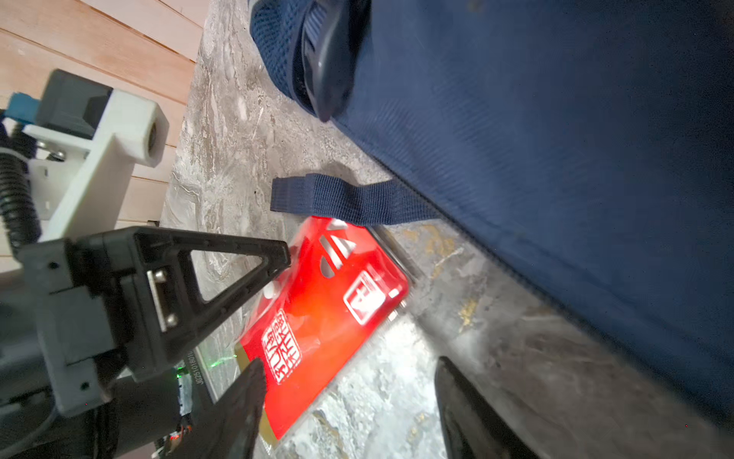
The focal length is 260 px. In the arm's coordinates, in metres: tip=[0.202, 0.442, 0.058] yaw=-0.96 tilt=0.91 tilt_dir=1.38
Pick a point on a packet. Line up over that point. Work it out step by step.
Packet: pixel (325, 310)
Going straight down, the gripper lands at: (406, 342)
Gap right in the image ≈ -0.044 m
Gap up in the image ≈ 0.012 m
Image right, in the arm's axes = (cos(yaw), sin(yaw)) = (cos(-0.96), sin(-0.96)) = (0.574, -0.819)
Image up, in the arm's axes = (-sin(yaw), cos(yaw)) = (0.819, 0.574)
Move = gap right × image right + gap up × image up = -0.044 × (0.574, -0.819) + 0.012 × (0.819, 0.574) = (-0.015, 0.043) m
New position = tip + move = (0.202, 0.442) + (-0.015, 0.043) = (0.187, 0.485) m
Distance to move = √((-0.015)² + 0.043²) = 0.046 m
Lined up to begin with (within 0.02 m)? 0.046 ≥ 0.02, so no
